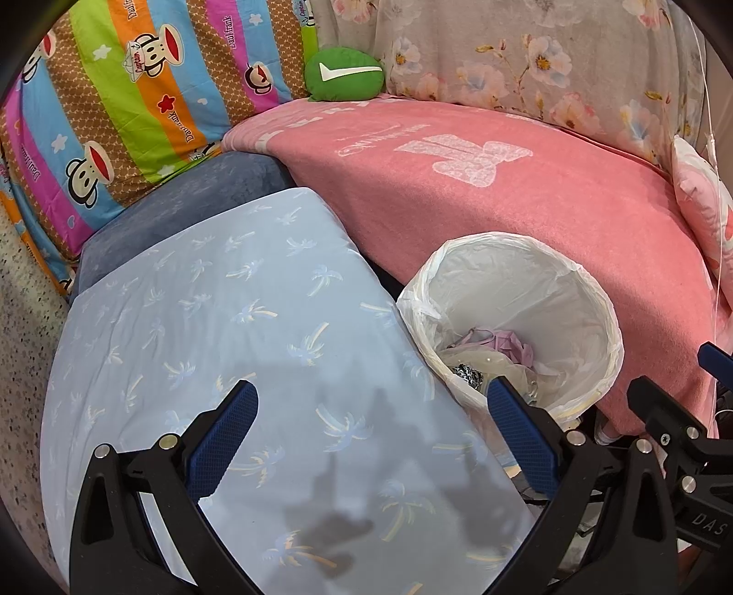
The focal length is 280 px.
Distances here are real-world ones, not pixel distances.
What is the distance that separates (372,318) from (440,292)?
0.402 feet

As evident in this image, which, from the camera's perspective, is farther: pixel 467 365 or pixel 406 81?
pixel 406 81

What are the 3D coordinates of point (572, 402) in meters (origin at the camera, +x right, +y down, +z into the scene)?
(0.179, 0.092, 0.194)

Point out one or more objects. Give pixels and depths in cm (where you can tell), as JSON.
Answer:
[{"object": "plastic bag", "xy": [527, 256], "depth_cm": 34.0}, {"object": "floral cover", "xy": [527, 51]}, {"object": "pale blue palm-print table cover", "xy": [238, 330], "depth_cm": 29.6}]

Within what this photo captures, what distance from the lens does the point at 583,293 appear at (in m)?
0.29

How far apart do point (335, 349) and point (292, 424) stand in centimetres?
8.4

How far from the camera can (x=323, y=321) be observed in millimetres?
295

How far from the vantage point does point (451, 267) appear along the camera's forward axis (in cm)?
35.6

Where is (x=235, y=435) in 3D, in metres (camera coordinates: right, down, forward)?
(-0.050, 0.049, 0.085)

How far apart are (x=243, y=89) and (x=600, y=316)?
1258 millimetres

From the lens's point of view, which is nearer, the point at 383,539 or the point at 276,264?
the point at 383,539

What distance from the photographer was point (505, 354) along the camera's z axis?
415mm

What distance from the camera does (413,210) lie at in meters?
0.45

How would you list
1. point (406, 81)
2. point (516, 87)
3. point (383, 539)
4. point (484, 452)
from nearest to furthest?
point (383, 539) < point (484, 452) < point (516, 87) < point (406, 81)

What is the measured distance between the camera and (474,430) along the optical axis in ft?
0.68

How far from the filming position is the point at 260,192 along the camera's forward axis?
2.386ft

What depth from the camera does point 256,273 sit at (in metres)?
0.36

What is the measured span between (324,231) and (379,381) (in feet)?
0.83
